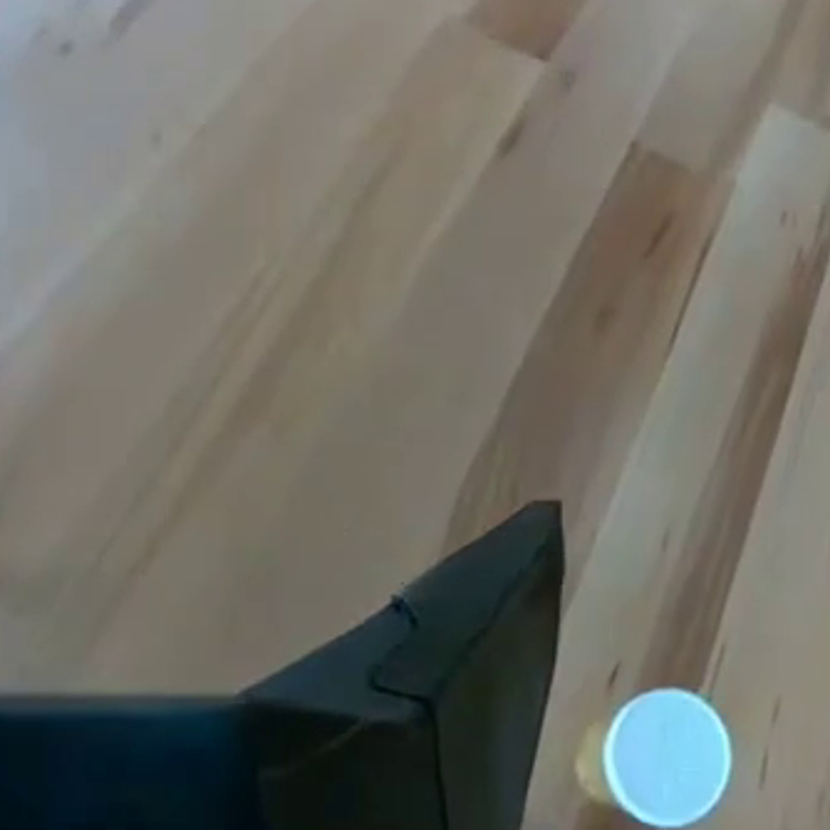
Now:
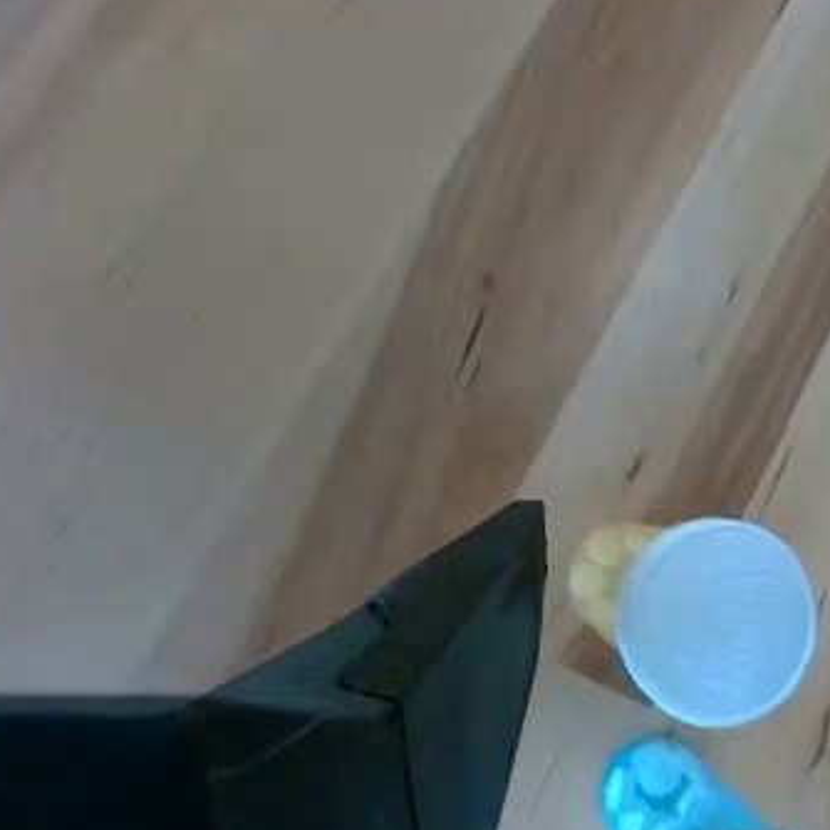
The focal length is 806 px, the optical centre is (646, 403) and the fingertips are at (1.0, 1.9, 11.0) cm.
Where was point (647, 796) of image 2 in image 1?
out of view
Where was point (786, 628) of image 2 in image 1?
[715, 754]
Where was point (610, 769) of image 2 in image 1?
out of view
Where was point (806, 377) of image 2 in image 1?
[729, 587]
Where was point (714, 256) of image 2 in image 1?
[649, 515]
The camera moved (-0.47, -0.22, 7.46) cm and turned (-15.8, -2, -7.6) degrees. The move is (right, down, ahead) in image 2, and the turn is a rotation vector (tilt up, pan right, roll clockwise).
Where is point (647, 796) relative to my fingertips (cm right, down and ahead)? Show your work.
In image 1: out of view, so can't triangulate
Depth ≈ 15.5 cm
Right of the camera = (x - centre x) · depth / focal length = (647 - 646) · 15.5 / 806 = 0.0 cm
Down from the camera = (y - centre y) · depth / focal length = (796 - 403) · 15.5 / 806 = 7.6 cm
From the fingertips = (right, down, depth) - fingertips = (0.0, 7.6, 15.5) - (1.0, 1.9, 11.0) = (-1.0, 5.7, 4.5) cm
Between the fingers? no
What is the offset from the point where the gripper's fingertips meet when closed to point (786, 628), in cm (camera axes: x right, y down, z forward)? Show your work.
In image 1: (715, 754)
Lens distortion: small
Corrected for the turn = (715, 754) rotated by (15.8, 2, 7.6) degrees = (708, 521)
Shift in y = 521 - 628 = -107 px
Pixels from centre = 521 - 403 = 118 px
Depth = (focal length · move down - pixels from centre · move ahead) / shift = (806 · (-0.22) - 118 · 7.46) / (-107) = (-177.32 - 880.28) / (-107) = -1057.6 / (-107) = 9.9 cm
Right of the camera = (x - centre x) · depth / focal length = (786 - 646) · 9.9 / 806 = 1.7 cm
Down from the camera = (y - centre y) · depth / focal length = (628 - 403) · 9.9 / 806 = 2.8 cm
From the fingertips = (right, down, depth) - fingertips = (1.7, 2.8, 9.9) - (1.0, 1.9, 11.0) = (0.7, 0.9, -1.1) cm
Between the fingers? yes
